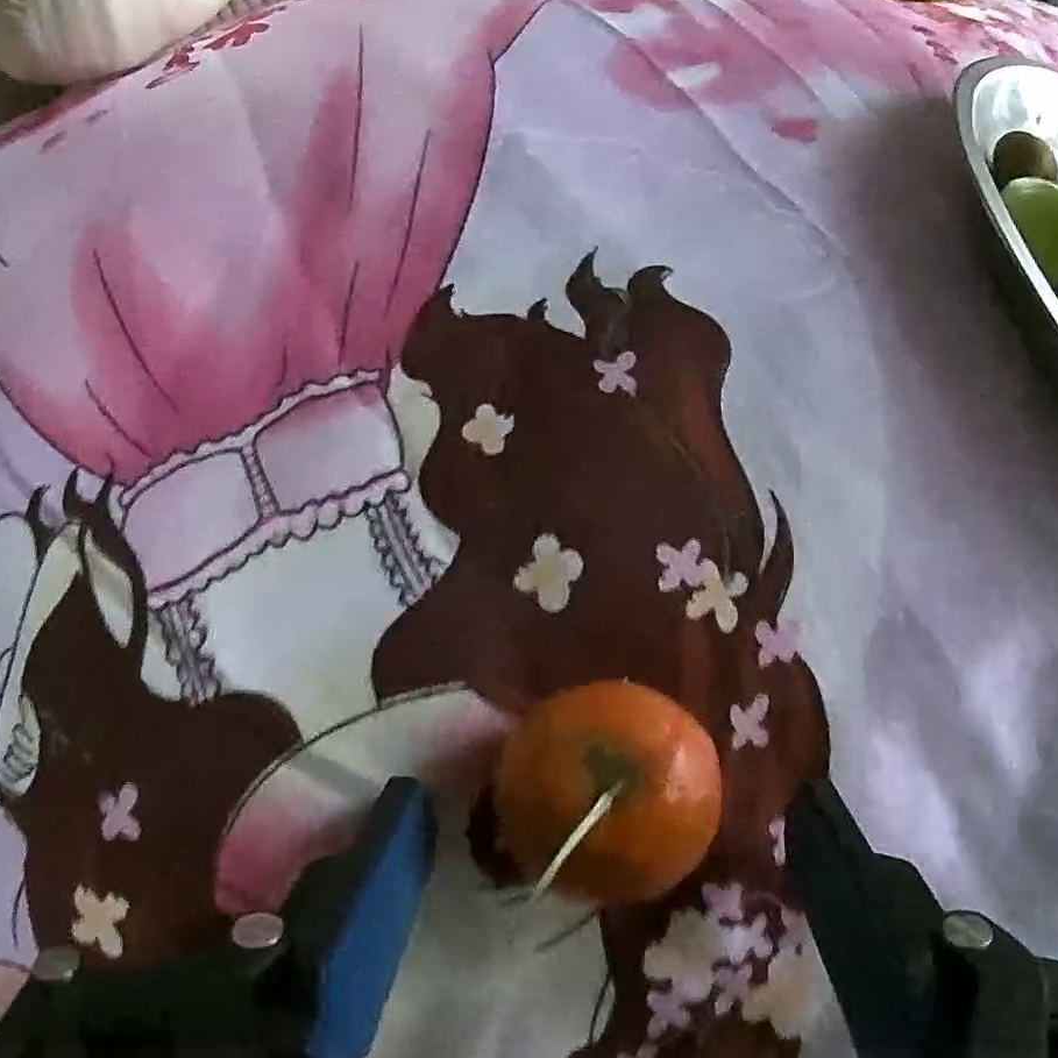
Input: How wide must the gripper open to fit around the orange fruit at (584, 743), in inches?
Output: The orange fruit at (584, 743): about 1.5 in.
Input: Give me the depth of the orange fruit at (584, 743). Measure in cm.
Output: Estimated at 10.7 cm.
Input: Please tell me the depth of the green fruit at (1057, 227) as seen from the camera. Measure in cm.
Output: The green fruit at (1057, 227) sits about 15.4 cm away.
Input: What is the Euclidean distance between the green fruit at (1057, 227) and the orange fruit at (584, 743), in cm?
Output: Approximately 19.3 cm.
